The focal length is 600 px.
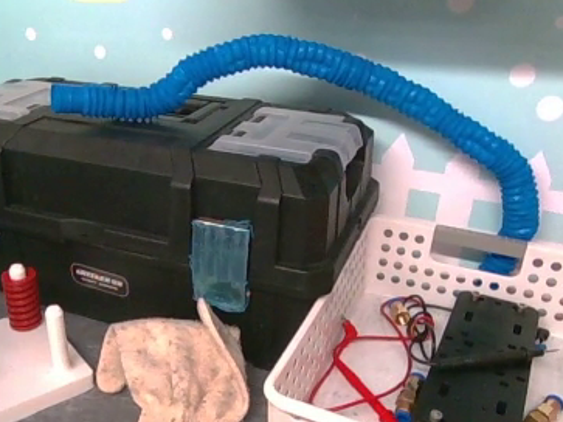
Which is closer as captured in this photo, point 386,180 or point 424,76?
point 424,76

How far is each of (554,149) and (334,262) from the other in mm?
242

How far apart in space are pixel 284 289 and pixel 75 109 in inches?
8.97

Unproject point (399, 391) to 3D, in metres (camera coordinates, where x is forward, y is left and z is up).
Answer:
(0.484, -0.093, -0.143)

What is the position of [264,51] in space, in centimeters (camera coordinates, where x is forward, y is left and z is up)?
(50.9, 1.5, 13.0)

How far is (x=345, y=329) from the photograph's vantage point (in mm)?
541

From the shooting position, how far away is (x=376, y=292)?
24.09 inches

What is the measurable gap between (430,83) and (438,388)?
0.888ft

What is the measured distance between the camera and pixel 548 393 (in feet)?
1.64

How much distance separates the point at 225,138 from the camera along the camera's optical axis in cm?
48.0

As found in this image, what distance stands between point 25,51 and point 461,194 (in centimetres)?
50.5

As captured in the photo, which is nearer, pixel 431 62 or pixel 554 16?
pixel 554 16

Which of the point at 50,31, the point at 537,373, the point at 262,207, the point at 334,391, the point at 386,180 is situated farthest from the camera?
the point at 50,31

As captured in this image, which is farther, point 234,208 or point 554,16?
point 554,16

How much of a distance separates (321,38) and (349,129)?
0.12 meters

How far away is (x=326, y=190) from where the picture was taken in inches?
16.96

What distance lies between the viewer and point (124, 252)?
1.553 feet

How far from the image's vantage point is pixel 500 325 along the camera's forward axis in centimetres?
53.3

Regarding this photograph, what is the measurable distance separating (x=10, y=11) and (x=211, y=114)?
313 mm

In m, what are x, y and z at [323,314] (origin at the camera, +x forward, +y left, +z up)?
(0.460, -0.031, -0.078)

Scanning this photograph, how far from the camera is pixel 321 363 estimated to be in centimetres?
48.0

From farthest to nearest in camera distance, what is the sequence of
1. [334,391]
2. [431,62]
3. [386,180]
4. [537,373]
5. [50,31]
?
1. [50,31]
2. [386,180]
3. [431,62]
4. [537,373]
5. [334,391]

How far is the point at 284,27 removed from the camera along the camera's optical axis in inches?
23.19
